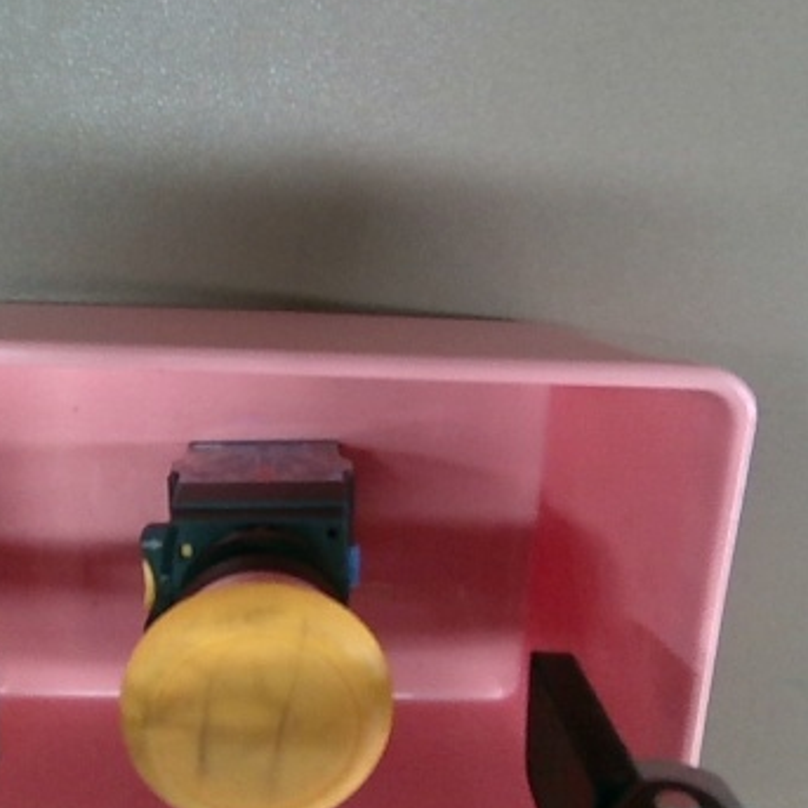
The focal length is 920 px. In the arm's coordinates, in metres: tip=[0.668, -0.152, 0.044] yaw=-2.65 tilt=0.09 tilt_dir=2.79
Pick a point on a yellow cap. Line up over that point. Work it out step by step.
Yellow cap: pixel (255, 724)
Going straight down, the gripper lands at: (268, 674)
Offset right in the image ~ -0.001 m
Offset up in the image ~ 0.014 m (measured in the arm's xy plane; from this camera angle, the point appears below the landing spot)
Image right, in the arm's axes = (cos(yaw), sin(yaw)) = (cos(-2.65), sin(-2.65)) = (-0.882, -0.472)
Image up, in the arm's axes = (-sin(yaw), cos(yaw)) = (0.472, -0.882)
Move = offset right * image right + offset up * image up = -0.001 * (-0.882, -0.472) + 0.014 * (0.472, -0.882) = (0.007, -0.012) m
New position = tip + move = (0.668, -0.152) + (0.007, -0.012) = (0.675, -0.164) m
Length of the move = sqrt(0.007**2 + (-0.012)**2) = 0.014 m
Lined up to begin with (within 0.02 m)? 0.014 < 0.02, so yes
